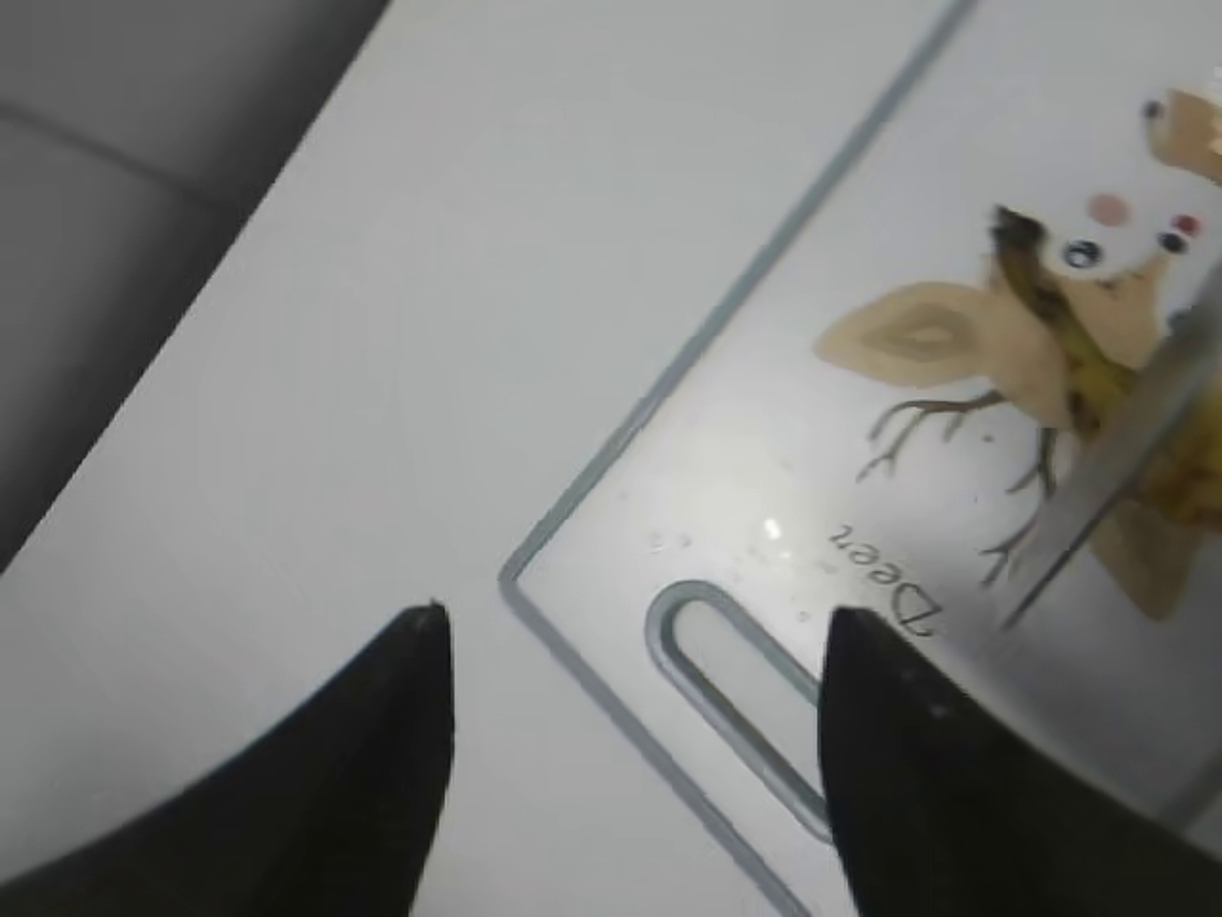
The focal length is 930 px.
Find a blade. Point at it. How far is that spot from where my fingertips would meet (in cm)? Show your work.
Where the fingertips would meet: at (635, 683), depth ≈ 12.0 cm
Blade: at (1180, 367), depth ≈ 30.0 cm
Forward = object depth - fingertip depth = 30.0 - 12.0 = 18.0 cm
Right of the fingertips ≈ 17.6 cm
Down from the fingertips ≈ -5.2 cm
Distance = sqrt(forward^2 + right^2 + down^2) = sqrt(18.0^2 + 17.6^2 + (-5.2)^2) = 25.7 cm
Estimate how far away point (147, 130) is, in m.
0.430
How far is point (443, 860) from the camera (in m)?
0.379
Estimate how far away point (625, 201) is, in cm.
37.6
